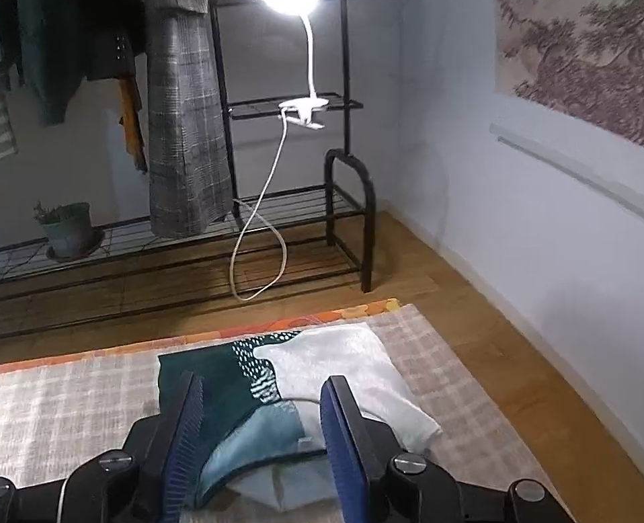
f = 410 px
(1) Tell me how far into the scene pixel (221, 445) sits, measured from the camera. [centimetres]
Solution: It's about 37.5 cm away.
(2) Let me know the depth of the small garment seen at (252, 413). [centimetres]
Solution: Looks like 40.9 cm.
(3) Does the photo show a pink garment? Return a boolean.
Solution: false
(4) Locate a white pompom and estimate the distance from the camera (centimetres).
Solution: I'd need a view that shows the white pompom, and this one doesn't.
